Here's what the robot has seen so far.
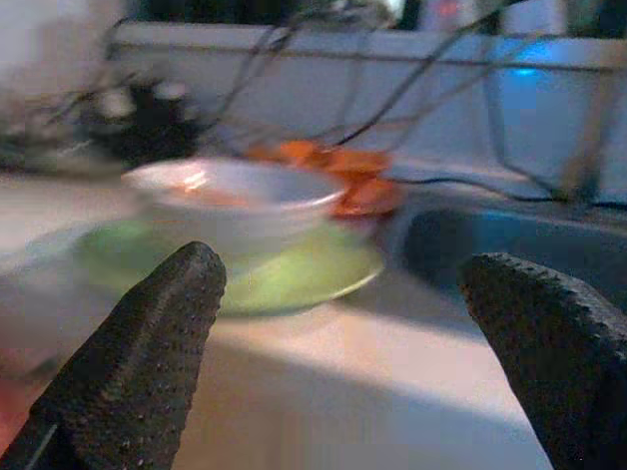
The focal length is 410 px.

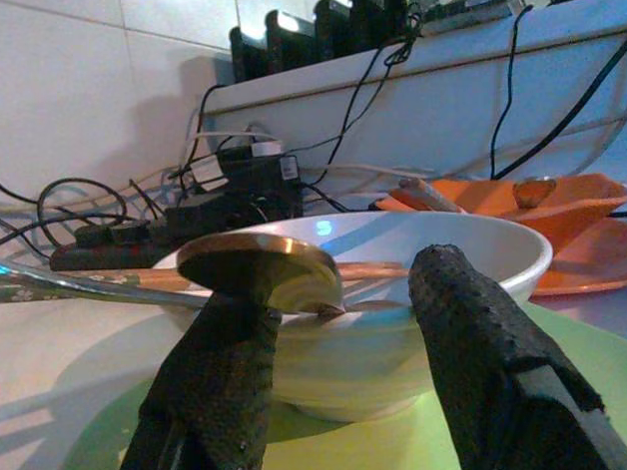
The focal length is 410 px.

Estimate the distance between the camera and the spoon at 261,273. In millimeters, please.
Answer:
68
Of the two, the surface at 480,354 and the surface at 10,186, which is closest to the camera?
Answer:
surface at 480,354
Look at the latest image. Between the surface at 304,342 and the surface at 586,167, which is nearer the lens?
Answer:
surface at 304,342
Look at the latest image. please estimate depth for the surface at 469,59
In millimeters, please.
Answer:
478
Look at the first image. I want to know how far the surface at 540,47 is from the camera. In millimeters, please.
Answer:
562
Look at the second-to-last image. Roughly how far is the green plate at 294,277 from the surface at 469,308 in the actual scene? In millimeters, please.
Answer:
213
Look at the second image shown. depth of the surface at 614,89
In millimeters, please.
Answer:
417
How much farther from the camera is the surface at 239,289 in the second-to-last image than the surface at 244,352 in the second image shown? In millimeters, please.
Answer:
215
